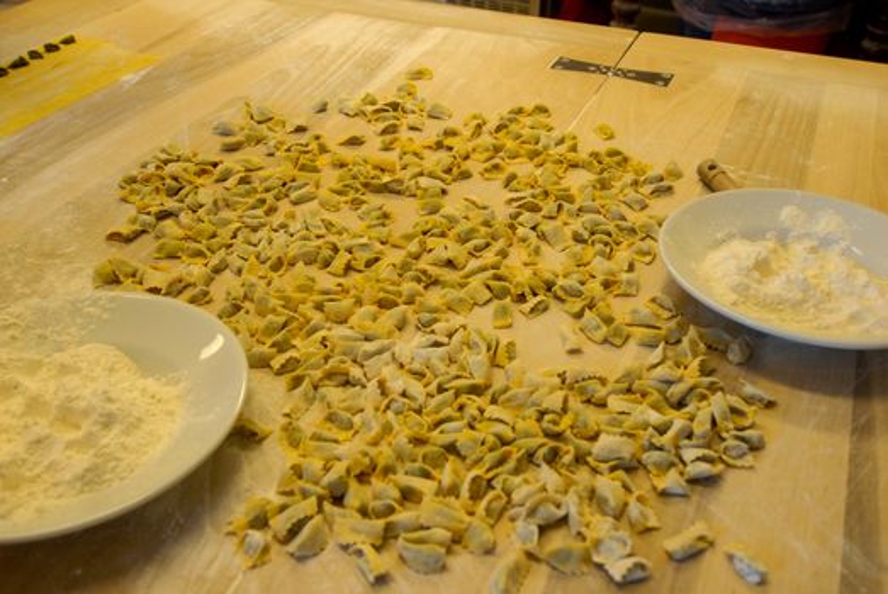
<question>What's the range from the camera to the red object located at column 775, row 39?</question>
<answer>Around 291.2 cm.</answer>
